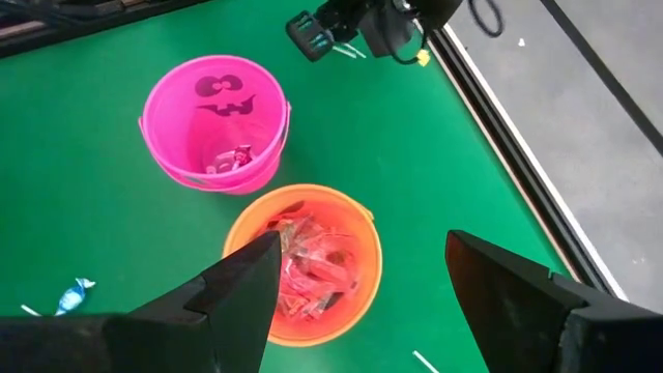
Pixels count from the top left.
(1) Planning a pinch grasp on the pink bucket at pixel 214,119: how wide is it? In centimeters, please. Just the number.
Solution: 15.0
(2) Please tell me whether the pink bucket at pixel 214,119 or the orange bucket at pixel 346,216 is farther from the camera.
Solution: pink bucket
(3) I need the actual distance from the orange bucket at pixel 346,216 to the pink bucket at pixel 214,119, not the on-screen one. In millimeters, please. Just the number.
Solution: 234
